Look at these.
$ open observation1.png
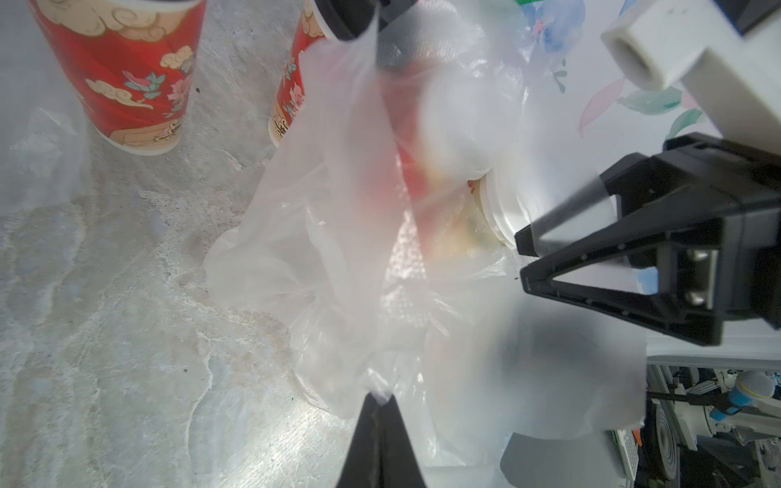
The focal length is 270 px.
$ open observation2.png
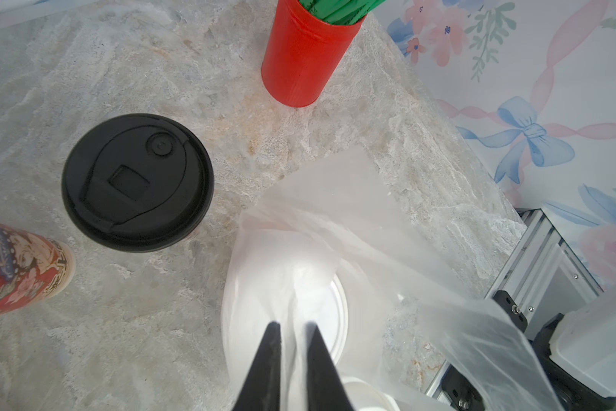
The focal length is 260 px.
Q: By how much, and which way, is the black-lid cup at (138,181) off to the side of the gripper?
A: Left: 3.9 in
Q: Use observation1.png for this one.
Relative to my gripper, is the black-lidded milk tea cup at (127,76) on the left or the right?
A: Left
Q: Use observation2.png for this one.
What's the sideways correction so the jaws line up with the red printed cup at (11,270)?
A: Left: 8.0 in
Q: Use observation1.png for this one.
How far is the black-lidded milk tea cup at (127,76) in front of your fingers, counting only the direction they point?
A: 4.6 in
